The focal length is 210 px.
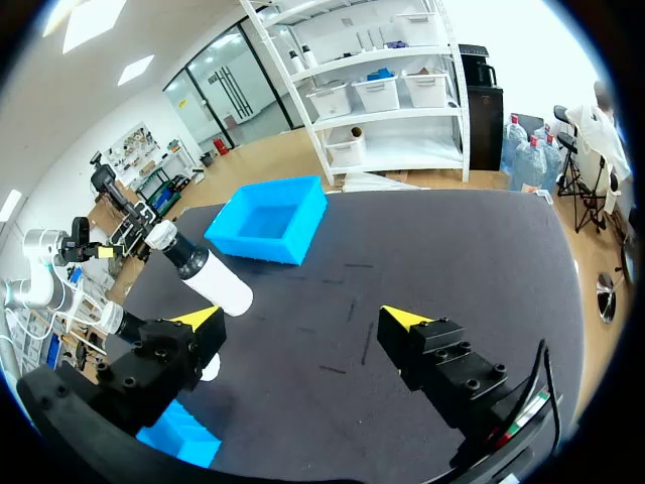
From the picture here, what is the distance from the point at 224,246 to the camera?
435mm

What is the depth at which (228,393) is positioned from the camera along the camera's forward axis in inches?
9.66

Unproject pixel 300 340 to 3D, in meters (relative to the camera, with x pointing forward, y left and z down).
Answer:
(0.280, 0.015, 0.149)

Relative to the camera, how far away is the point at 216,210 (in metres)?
0.665

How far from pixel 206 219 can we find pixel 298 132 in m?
3.011

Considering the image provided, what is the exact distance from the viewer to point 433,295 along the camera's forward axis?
24.8 centimetres

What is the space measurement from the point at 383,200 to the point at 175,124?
518.7 centimetres

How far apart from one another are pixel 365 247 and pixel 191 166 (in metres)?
4.823

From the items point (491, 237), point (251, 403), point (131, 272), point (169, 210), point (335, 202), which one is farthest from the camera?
point (169, 210)

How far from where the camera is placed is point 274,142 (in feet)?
10.718

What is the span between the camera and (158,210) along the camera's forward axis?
124.10 inches

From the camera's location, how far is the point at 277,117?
10.737 feet

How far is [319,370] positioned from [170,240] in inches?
10.13

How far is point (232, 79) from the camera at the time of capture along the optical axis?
2805 millimetres

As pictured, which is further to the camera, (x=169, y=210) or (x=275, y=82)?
(x=169, y=210)

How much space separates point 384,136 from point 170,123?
14.889 ft

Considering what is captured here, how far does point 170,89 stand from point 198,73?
954mm

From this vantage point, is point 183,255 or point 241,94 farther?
point 241,94

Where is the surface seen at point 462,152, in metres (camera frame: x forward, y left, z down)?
(1.224, -1.140, -0.632)

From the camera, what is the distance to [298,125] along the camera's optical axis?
129.03 inches

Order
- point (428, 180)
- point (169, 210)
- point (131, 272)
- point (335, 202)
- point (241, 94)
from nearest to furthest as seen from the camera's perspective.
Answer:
point (335, 202) → point (428, 180) → point (131, 272) → point (241, 94) → point (169, 210)

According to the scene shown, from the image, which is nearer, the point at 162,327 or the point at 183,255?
the point at 162,327

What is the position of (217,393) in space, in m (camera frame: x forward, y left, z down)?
(0.248, 0.151, 0.253)
